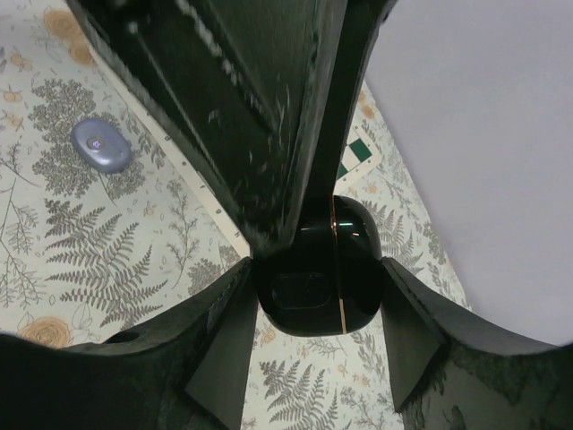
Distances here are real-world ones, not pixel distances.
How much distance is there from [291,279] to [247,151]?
0.144ft

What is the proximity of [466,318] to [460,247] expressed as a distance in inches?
24.99

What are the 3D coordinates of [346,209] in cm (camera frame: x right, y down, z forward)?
(2.0, -0.2, 12.5)

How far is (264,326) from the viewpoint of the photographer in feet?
1.551

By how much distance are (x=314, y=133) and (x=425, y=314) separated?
5.3 cm

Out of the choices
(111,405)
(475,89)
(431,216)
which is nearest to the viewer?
(111,405)

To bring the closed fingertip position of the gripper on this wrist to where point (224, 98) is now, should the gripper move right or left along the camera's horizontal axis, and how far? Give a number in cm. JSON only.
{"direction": "left", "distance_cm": 2.9}

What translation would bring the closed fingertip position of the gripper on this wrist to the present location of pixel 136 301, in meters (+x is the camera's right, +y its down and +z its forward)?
(-0.168, 0.071, 0.269)

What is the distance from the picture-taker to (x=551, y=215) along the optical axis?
526mm

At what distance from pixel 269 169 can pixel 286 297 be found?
4.5 centimetres

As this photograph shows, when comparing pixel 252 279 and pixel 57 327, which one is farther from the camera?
pixel 57 327

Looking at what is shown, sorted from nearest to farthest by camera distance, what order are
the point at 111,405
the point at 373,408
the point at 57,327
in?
1. the point at 111,405
2. the point at 57,327
3. the point at 373,408

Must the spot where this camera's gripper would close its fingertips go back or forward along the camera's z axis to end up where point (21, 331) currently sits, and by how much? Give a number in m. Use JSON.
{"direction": "forward", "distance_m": 0.218}

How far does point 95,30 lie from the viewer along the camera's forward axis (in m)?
0.094

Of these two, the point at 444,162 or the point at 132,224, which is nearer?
the point at 132,224

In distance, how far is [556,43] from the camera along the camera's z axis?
47.2cm

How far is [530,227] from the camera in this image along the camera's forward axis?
0.553m

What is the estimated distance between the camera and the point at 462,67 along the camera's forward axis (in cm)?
58.0

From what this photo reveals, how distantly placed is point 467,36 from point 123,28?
1.979 ft

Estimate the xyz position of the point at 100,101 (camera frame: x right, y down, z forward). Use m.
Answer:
(-0.218, -0.133, 0.476)

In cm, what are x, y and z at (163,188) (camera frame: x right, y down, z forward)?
(-14.5, -3.1, 47.4)

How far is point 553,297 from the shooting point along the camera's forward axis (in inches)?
21.54

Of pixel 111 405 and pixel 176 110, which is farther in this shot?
pixel 176 110

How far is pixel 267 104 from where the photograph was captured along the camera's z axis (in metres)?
0.102

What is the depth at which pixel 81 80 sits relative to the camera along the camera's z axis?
47.4 cm

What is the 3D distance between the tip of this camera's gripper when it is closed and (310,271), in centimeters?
2.5

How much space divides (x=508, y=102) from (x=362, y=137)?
0.235m
